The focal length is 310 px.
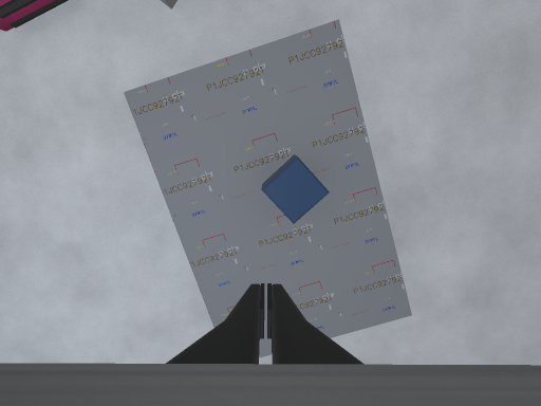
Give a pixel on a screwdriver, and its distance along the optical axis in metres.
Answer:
(23, 11), 0.186 metres

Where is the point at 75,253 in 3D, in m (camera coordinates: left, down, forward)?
(0.146, 0.038, 0.230)

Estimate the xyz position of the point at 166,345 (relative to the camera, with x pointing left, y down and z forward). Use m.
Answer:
(0.083, 0.113, 0.245)

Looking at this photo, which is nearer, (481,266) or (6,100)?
(6,100)

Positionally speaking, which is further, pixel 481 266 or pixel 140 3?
pixel 481 266

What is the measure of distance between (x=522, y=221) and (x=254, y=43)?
0.231m

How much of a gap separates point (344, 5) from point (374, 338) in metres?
0.242

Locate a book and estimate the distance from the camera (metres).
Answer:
(240, 146), 0.198 metres

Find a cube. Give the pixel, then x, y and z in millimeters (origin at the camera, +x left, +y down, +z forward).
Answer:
(294, 188), at (-14, -8, 175)

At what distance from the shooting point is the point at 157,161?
0.199 metres

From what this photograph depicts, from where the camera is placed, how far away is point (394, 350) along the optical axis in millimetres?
246

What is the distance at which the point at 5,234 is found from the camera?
0.228 meters

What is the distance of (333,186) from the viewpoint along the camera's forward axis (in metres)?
0.203

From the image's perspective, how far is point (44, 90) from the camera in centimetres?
20.8

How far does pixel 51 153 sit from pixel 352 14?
22.6cm

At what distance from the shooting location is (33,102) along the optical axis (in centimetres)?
21.0

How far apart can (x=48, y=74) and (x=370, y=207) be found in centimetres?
23.4

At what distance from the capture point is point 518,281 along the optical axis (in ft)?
0.772

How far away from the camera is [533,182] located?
0.724ft
